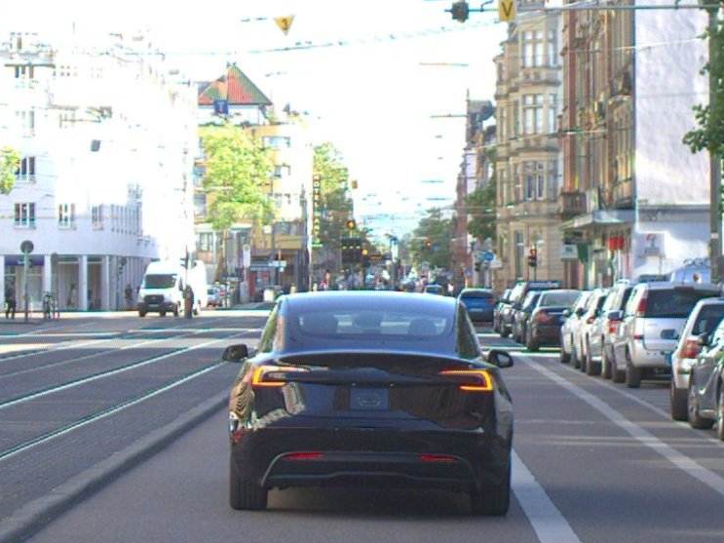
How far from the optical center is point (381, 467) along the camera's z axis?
67.2 ft

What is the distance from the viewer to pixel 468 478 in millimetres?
20746

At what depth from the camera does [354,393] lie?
20.7 meters

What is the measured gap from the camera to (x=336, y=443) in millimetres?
20772
